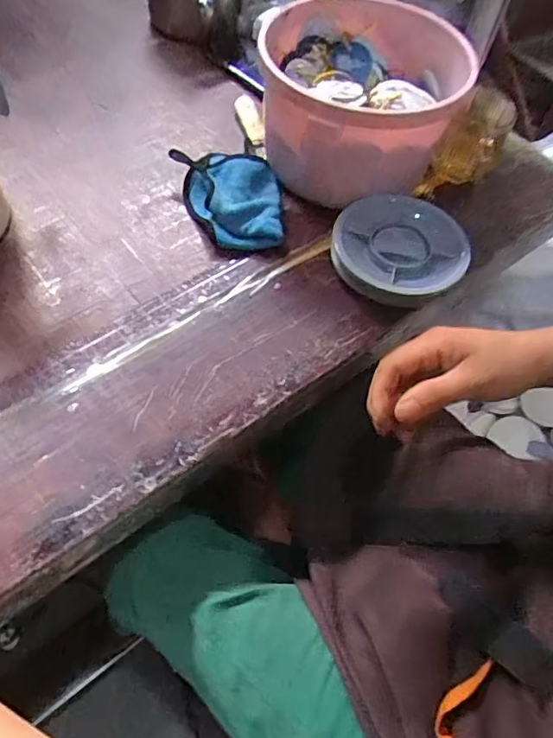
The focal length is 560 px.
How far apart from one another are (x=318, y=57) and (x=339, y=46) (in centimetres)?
2.7

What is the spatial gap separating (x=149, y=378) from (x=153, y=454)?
2.94 inches

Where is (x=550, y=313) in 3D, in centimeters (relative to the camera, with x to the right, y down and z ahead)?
(40.1, -8.1, 81.3)

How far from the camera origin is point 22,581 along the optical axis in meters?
0.41

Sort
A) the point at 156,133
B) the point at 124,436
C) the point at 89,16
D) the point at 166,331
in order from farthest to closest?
the point at 89,16, the point at 156,133, the point at 166,331, the point at 124,436

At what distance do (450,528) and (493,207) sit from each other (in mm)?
364

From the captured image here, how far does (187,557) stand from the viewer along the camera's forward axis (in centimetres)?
52.2

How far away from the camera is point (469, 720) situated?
0.41 metres

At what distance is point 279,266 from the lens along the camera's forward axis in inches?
23.28

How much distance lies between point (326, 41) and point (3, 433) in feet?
1.80

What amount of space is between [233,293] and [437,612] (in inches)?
14.23

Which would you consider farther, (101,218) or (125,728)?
(125,728)

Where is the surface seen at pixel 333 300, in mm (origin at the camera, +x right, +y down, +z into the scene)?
(58, -71, 573)

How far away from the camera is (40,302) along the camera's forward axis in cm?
54.1

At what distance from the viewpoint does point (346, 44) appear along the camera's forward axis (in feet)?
2.14

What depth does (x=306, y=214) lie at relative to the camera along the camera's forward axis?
63.3 cm

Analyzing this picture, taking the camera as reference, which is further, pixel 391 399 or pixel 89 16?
pixel 89 16

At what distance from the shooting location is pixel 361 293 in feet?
1.87

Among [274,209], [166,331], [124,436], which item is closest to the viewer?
[124,436]

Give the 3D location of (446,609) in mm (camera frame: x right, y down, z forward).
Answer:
(157, 223, 515)

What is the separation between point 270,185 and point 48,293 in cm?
26.5

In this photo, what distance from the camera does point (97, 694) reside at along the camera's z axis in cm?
102.8

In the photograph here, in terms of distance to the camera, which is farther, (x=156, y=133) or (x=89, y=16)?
(x=89, y=16)
